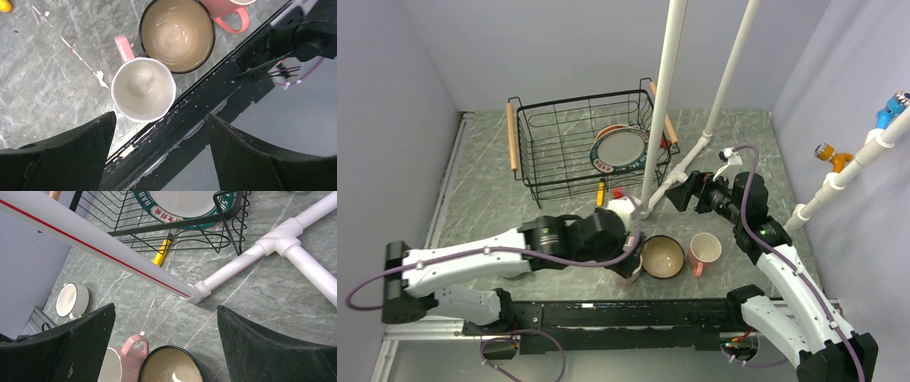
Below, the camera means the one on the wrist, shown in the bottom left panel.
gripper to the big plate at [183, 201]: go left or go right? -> right
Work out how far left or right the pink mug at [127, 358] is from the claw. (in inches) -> 3 to the left
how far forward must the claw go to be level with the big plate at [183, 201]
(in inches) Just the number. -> 12
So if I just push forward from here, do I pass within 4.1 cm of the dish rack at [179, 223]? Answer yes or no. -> Yes.
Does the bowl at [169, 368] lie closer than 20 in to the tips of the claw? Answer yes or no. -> Yes.
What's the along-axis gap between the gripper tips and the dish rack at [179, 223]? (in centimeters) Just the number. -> 15
